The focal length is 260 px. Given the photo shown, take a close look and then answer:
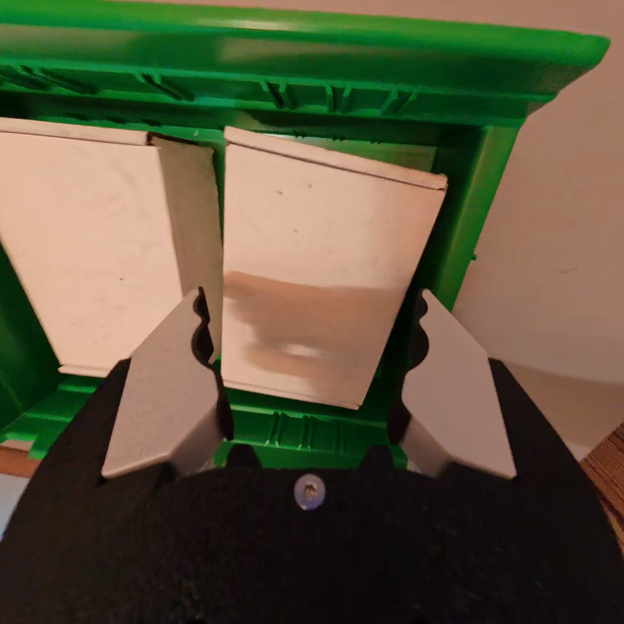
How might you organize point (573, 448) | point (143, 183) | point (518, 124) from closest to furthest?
point (518, 124), point (143, 183), point (573, 448)

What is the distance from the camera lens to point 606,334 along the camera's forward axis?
206 mm

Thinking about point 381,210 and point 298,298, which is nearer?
point 381,210

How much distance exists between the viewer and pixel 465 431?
2.55 inches

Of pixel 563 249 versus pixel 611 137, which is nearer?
pixel 611 137

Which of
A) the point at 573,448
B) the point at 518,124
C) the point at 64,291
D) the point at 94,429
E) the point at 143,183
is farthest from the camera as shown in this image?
the point at 573,448

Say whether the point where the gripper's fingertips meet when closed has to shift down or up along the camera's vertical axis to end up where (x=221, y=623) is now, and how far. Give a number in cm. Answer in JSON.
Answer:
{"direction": "down", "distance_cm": 5.8}

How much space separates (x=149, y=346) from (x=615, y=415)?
0.377 m

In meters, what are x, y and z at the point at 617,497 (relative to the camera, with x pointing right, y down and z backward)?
(0.569, 0.347, -0.489)

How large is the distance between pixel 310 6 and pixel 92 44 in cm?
11.7

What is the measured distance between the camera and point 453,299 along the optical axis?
0.152 m

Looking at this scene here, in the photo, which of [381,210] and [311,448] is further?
[311,448]

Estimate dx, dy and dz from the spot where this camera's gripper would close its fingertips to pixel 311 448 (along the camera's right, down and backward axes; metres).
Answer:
(0.000, 0.111, -0.032)

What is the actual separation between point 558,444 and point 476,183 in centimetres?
11.3

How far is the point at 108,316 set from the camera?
0.171m

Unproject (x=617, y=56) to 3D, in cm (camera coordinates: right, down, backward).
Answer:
(15.8, -13.2, -13.5)

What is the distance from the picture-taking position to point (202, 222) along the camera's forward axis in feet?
0.549

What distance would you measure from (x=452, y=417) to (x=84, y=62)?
0.168 metres

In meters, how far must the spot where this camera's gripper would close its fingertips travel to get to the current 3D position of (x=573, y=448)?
0.327

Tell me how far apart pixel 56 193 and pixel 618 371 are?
1.366 ft

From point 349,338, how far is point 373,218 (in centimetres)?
7.3

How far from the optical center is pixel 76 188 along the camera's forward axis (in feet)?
0.444

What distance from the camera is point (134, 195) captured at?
134 mm

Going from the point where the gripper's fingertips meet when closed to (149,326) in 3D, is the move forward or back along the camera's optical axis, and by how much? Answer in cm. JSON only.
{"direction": "forward", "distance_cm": 2.0}

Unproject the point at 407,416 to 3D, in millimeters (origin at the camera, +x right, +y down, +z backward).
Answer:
(25, 28, -69)

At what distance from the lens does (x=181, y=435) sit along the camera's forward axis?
0.206 ft

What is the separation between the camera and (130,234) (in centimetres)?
14.4
